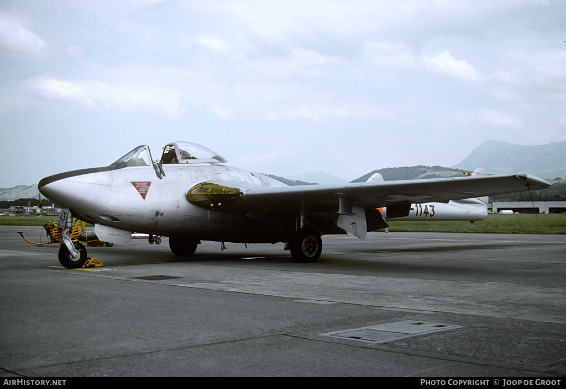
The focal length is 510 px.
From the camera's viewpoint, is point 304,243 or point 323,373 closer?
point 323,373

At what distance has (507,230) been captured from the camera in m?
30.9

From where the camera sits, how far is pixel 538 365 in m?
3.51

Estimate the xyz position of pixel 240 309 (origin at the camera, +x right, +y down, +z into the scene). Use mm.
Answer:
(-488, 1333, 5836)

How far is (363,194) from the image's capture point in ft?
38.3

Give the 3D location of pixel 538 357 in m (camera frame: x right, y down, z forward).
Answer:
(1.87, 1.20, 3.71)

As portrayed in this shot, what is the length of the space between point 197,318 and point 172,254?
10393 mm

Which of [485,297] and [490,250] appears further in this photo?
[490,250]

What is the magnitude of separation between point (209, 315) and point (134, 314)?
815mm

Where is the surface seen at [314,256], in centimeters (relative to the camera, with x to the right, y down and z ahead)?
(79, 155, 1256)

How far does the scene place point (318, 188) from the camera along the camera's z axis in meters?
11.4

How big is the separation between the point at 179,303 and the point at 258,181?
827cm

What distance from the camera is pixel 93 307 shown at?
589 centimetres

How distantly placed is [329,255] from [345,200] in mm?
3092

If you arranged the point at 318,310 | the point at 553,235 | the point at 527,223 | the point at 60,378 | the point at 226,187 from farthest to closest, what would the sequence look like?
1. the point at 527,223
2. the point at 553,235
3. the point at 226,187
4. the point at 318,310
5. the point at 60,378

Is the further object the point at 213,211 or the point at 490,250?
the point at 490,250

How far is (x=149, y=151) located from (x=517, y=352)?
987 cm

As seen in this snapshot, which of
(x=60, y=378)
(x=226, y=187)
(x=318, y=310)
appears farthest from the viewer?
(x=226, y=187)

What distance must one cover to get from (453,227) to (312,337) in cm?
3473

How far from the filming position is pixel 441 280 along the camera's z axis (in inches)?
344

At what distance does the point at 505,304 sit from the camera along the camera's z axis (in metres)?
6.17

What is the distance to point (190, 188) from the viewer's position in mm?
12094

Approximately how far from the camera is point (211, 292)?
7199 mm
